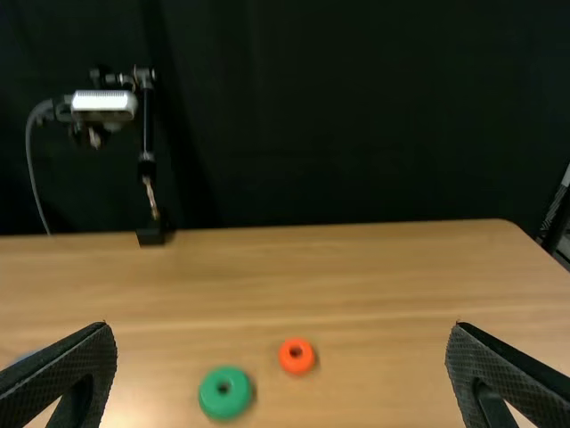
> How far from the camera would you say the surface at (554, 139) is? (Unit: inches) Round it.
28 inches
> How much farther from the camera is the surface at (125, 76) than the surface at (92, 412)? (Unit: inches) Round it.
22 inches
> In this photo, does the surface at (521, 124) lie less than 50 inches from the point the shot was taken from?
yep
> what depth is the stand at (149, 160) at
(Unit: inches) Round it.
24 inches
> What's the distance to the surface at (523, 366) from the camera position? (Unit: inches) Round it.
3 inches
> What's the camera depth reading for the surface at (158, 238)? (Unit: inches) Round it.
25 inches
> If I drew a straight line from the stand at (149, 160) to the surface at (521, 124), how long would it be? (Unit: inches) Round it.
29 inches
